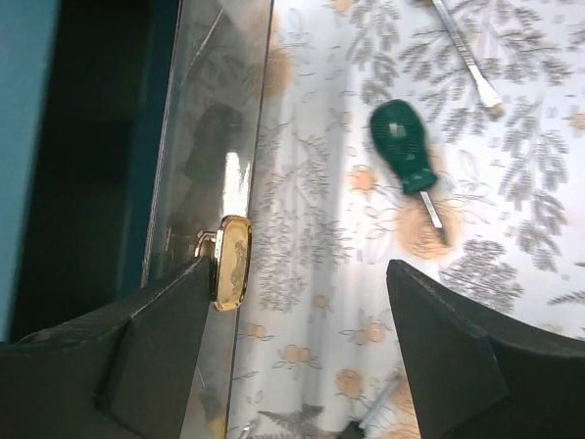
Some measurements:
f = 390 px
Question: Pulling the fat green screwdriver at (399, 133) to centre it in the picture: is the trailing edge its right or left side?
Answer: right

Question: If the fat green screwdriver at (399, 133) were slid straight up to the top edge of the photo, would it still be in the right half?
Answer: yes

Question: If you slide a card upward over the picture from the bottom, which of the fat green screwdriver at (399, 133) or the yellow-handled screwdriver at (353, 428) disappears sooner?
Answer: the yellow-handled screwdriver

